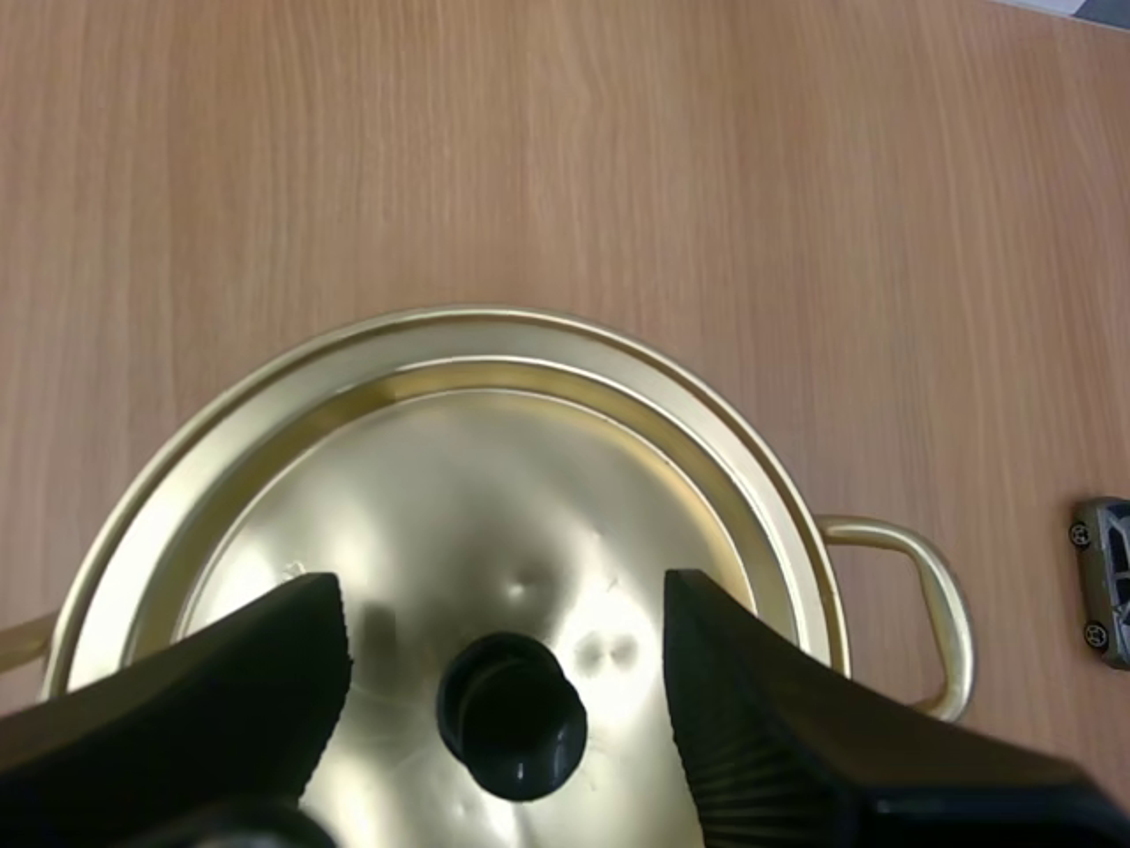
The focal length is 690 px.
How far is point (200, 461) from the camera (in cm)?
13.7
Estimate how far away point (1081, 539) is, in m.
0.277
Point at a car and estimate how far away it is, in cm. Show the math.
Position in the image: (1100, 525)
Opposite edges: (1099, 499), (1099, 652)
Apparent size = 652 - 499 = 153 px
Real size ~ 6.0 cm
Distance from the camera = focal length * real size / apparent size = 690 * 6.0 / 153 = 27.1 cm
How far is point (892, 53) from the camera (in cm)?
30.5
